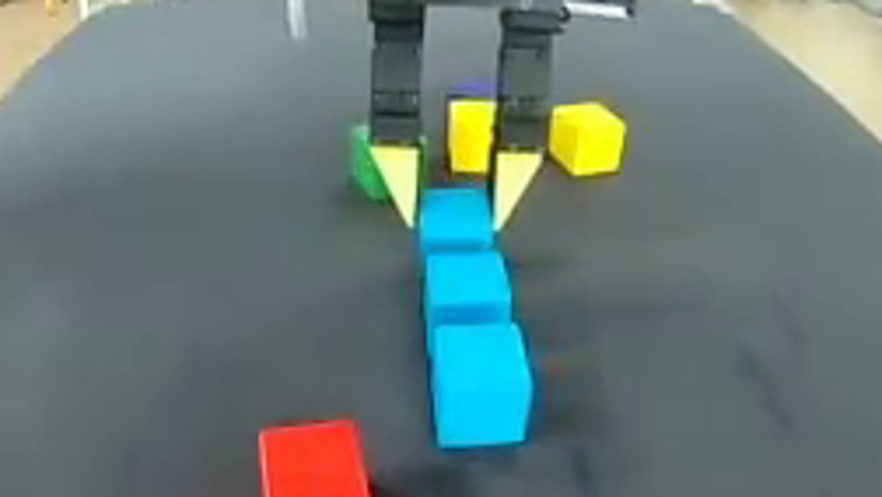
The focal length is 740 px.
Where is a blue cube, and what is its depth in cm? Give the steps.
Location: (481, 365)
Edges: (479, 327), (487, 446)
Size in pixels = √((487 − 479)² + (446 − 327)²) = 119 px
Physical size ≈ 4.0 cm
Depth = focal length × physical size ÷ size in pixels = 740 × 4.0 ÷ 119 = 24.9 cm
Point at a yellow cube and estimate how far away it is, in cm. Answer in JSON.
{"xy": [589, 134], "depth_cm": 39.7}
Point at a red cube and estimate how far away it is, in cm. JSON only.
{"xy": [309, 467], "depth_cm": 20.3}
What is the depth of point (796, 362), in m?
0.296
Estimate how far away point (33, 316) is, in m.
0.286
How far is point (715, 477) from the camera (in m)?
0.246
